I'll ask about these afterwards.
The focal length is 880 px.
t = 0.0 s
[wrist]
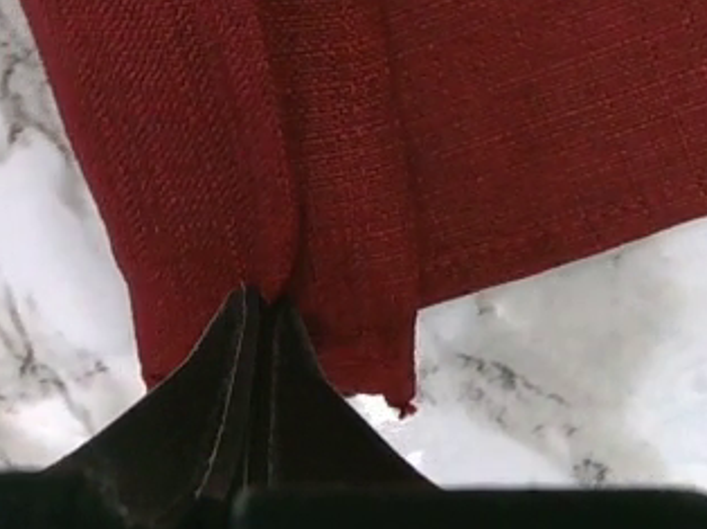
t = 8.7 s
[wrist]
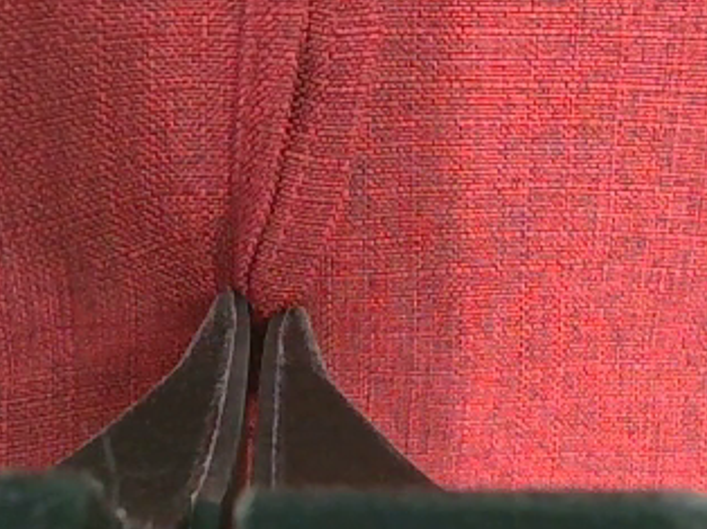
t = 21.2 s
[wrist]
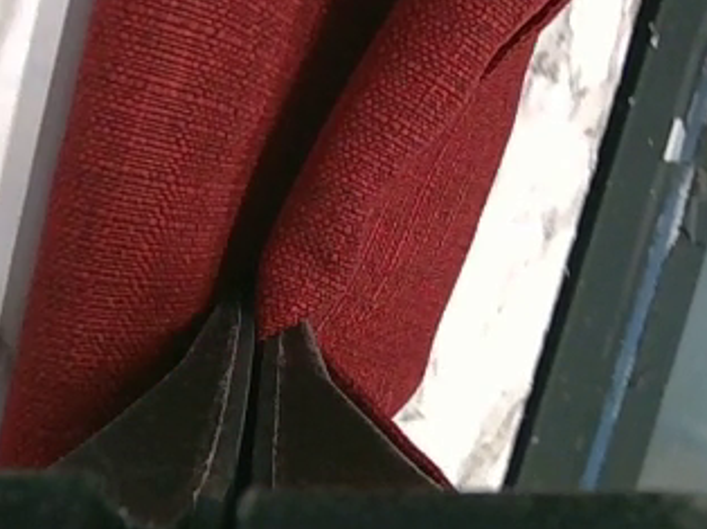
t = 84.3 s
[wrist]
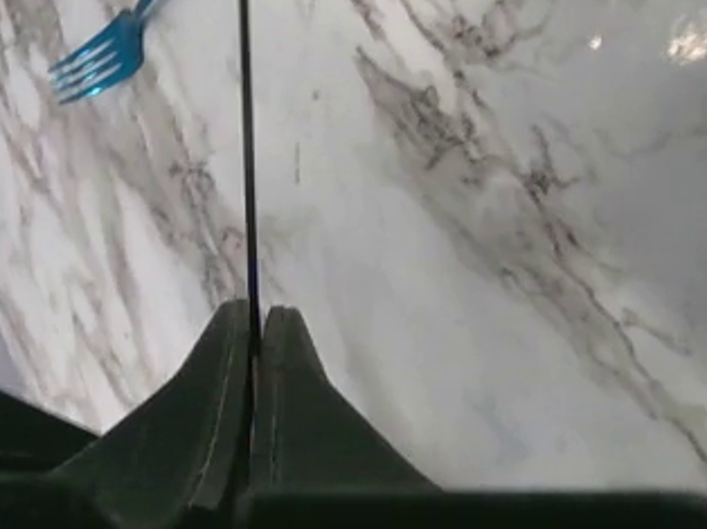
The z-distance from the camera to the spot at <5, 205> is 0.578 m.
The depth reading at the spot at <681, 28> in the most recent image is 0.156 m.
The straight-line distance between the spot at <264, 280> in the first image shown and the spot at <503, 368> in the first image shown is 0.056 m.
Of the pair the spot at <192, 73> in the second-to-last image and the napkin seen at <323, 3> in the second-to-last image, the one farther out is the napkin seen at <323, 3> in the second-to-last image.
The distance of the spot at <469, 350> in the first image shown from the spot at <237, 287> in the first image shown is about 0.052 m.
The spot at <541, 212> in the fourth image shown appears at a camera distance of 0.193 m.
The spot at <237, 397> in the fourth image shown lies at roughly 0.100 m from the camera.
